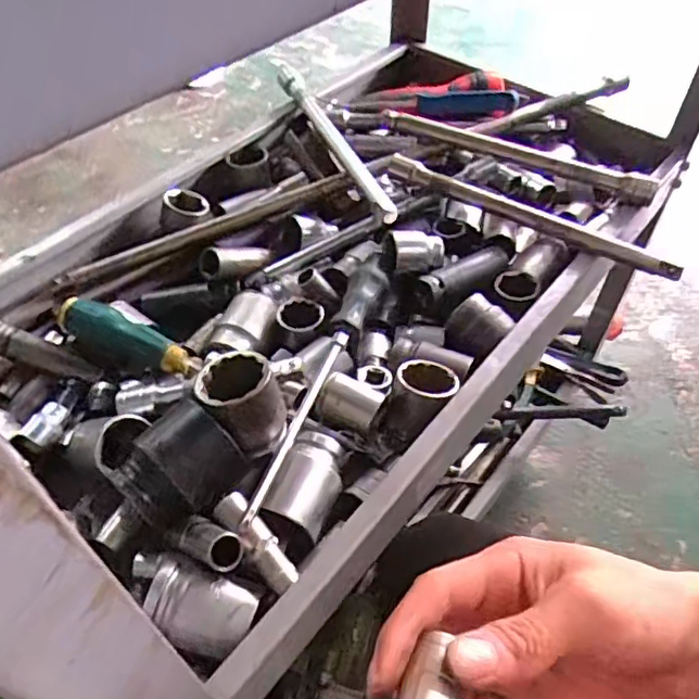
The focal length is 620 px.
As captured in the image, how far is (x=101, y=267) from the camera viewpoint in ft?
1.644

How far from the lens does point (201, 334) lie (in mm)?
489

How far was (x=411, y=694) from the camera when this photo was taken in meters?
0.194

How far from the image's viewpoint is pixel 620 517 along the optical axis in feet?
2.858

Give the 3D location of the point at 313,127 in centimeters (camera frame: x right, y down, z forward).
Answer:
(-3.5, -21.3, 59.3)

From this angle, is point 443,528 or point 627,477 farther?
point 627,477

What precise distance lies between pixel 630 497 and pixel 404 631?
2.610 ft

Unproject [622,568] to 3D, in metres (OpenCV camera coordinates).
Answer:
(0.104, 0.083, 0.235)

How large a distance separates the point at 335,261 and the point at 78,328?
0.704 ft

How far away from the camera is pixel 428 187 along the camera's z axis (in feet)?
1.792

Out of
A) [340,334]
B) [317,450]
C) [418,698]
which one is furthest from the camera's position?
[340,334]

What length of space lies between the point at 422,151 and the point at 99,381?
372mm

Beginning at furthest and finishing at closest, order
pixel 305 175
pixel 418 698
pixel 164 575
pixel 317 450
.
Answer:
1. pixel 305 175
2. pixel 317 450
3. pixel 164 575
4. pixel 418 698

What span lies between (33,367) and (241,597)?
0.799ft

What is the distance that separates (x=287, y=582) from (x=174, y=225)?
1.120 feet

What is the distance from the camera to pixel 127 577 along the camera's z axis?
357mm

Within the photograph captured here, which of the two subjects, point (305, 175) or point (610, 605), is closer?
point (610, 605)

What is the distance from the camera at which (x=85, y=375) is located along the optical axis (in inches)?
17.84

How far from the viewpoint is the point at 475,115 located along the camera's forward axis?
635mm

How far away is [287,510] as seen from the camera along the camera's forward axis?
0.352 m

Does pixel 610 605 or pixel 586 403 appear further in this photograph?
pixel 586 403

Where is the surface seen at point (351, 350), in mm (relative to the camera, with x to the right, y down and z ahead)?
(1, 0, 449)

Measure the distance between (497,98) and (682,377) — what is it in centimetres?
66.4
